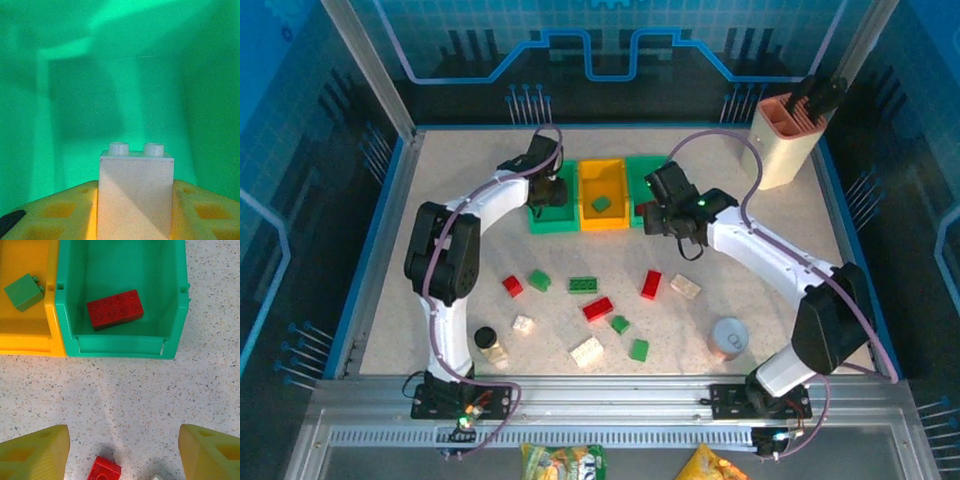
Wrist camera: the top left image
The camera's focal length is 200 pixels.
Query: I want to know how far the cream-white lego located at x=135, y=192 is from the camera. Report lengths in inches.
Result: 3.2 inches or so.
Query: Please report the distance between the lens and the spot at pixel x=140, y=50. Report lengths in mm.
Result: That's 145 millimetres.
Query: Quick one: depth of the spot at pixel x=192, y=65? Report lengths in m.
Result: Estimated at 0.132 metres.
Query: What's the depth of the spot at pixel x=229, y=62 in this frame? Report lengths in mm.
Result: Around 91 millimetres.
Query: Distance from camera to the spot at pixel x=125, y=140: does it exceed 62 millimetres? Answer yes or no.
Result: yes
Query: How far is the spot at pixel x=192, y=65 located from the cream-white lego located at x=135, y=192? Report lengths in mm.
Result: My estimate is 96 millimetres.
